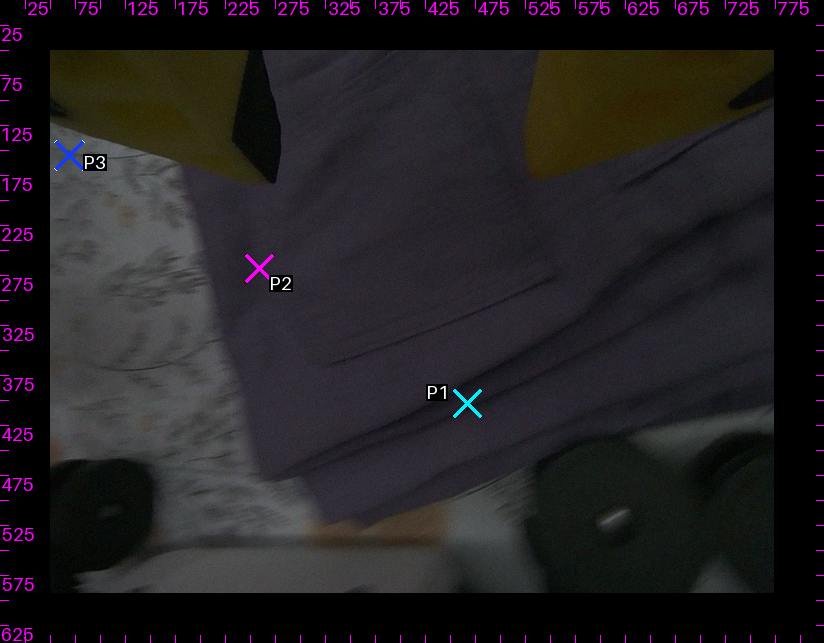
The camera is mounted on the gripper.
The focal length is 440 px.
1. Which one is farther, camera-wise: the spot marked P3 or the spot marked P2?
the spot marked P3
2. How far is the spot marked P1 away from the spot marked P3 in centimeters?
around 32.6 cm
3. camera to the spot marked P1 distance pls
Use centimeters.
around 18.8 cm
